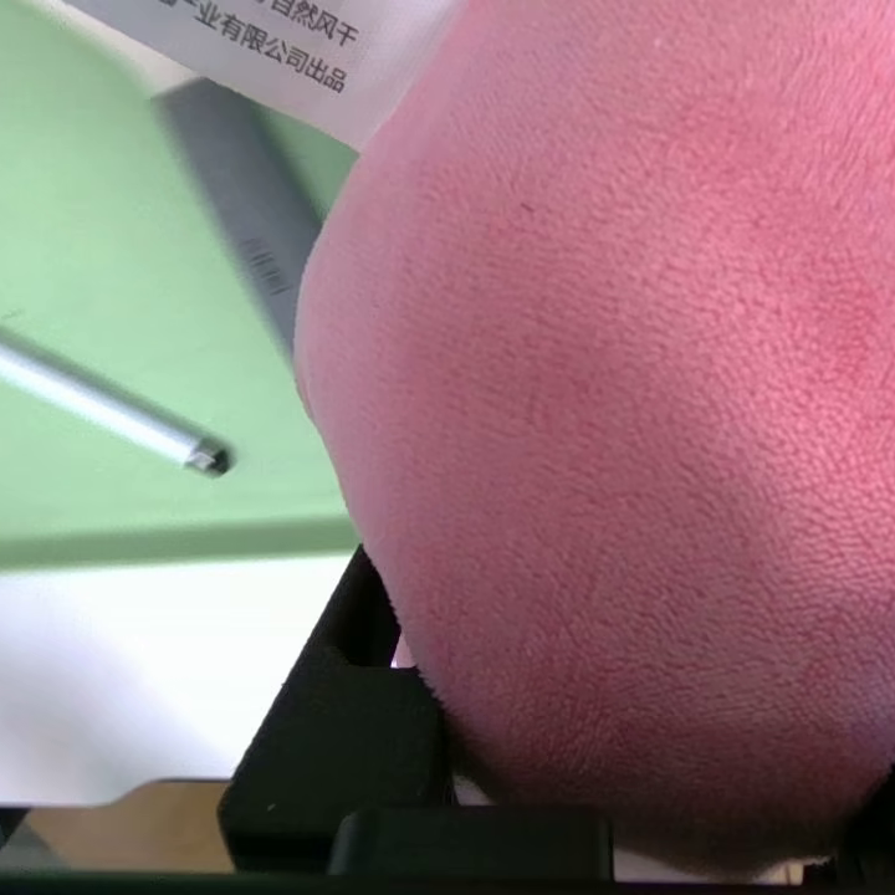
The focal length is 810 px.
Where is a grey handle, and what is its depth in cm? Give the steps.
Pixel: (264, 209)
Endpoints: (222, 229), (301, 188)
Apparent size = sqrt((301 - 222)**2 + (229 - 188)**2) = 89 px
Physical size ~ 2.0 cm
Depth = focal length * physical size / apparent size = 810 * 2.0 / 89 = 18.2 cm
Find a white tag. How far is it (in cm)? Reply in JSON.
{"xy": [325, 57], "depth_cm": 17.6}
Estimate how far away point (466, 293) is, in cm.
7.0
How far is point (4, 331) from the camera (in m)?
0.232
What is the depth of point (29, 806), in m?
0.390
